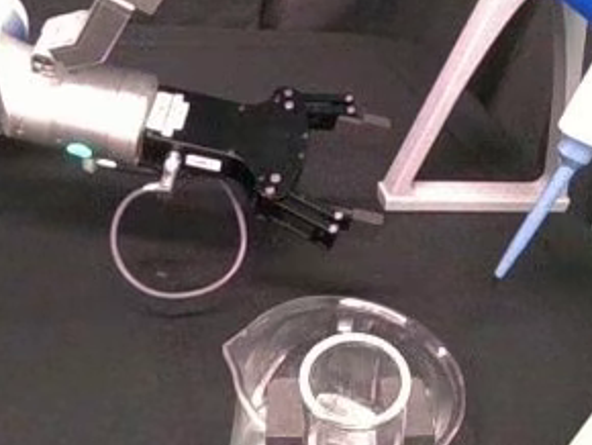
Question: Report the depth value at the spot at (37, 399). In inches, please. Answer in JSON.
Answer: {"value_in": 17.7}

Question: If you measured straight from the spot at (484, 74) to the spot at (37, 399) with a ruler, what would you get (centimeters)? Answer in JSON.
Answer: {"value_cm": 74.9}

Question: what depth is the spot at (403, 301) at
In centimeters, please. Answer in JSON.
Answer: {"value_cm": 56.8}

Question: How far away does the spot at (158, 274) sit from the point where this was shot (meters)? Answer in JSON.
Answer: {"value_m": 0.546}

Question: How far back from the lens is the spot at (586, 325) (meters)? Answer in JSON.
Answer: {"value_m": 0.578}

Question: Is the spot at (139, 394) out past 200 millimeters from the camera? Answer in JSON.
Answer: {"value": true}

